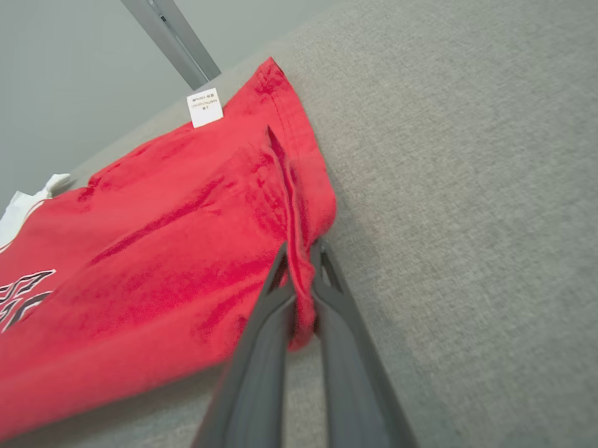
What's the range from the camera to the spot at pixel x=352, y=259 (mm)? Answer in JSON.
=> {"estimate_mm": 142}
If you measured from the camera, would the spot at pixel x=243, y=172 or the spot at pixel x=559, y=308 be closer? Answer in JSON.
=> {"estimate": "spot at pixel x=559, y=308"}
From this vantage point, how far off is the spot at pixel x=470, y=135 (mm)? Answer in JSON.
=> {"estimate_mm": 152}
